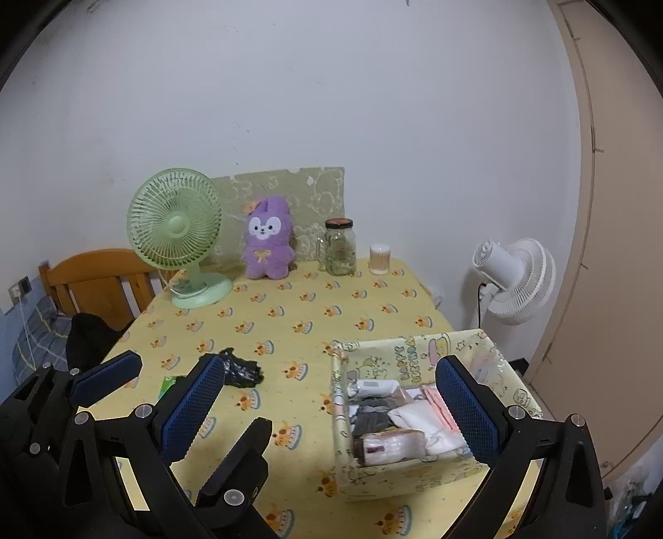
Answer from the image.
[request] Depth to the green desk fan, please. Give it in centimetres. Round it.
[reply] 42 centimetres
[request] What depth does the camera see the white fan at? Give it in centimetres. Round it.
[reply] 61 centimetres
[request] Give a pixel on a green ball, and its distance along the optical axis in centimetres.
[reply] Can't see any green ball
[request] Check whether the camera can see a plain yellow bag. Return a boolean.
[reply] False
[request] Do you have the yellow cartoon-printed fabric storage box in sight? Return a boolean.
[reply] True
